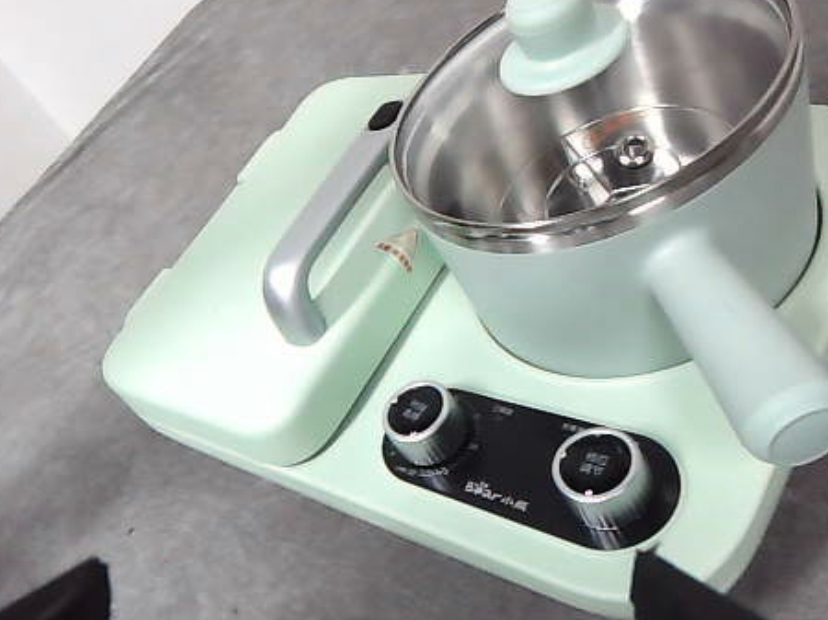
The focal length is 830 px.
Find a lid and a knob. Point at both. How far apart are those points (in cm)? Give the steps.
Lid: pixel (598, 102), depth ≈ 31.1 cm
Knob: pixel (425, 422), depth ≈ 35.1 cm
Difference across the image ≈ 13.6 cm
Depth difference = 35.1 - 31.1 = 4.0 cm
Total distance = sqrt(difference across the image^2 + depth difference^2) = sqrt(13.6^2 + 4.0^2) = 14.2 cm
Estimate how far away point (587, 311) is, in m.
0.312
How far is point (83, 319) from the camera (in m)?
0.688
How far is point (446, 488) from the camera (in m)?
0.350
